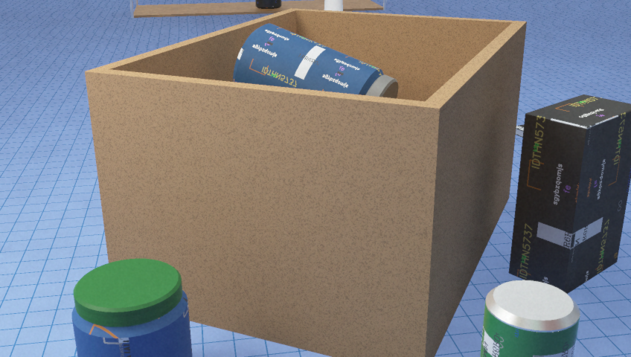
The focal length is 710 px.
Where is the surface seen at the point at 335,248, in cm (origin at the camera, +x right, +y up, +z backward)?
(1.5, -5.4, -55.2)

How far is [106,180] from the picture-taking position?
62.4cm

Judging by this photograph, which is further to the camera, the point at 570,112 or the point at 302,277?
the point at 570,112

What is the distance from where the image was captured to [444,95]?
512 mm

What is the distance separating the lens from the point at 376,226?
1.740ft

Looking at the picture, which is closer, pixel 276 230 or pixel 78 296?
pixel 78 296

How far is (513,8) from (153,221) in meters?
2.122

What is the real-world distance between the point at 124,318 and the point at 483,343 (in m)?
0.232

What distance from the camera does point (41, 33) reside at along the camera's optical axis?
2.049 metres

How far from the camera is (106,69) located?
23.56 inches

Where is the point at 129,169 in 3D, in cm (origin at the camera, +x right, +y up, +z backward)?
(-15.9, 0.7, -60.9)

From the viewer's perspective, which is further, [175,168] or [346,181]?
[175,168]

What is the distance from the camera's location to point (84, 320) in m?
0.487

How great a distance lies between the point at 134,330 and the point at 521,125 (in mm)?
835

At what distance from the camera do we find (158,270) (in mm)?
521

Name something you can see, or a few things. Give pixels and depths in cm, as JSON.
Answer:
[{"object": "box", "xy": [571, 191], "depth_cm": 64.1}]

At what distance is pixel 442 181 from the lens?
0.520 metres

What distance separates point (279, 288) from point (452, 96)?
8.28 inches
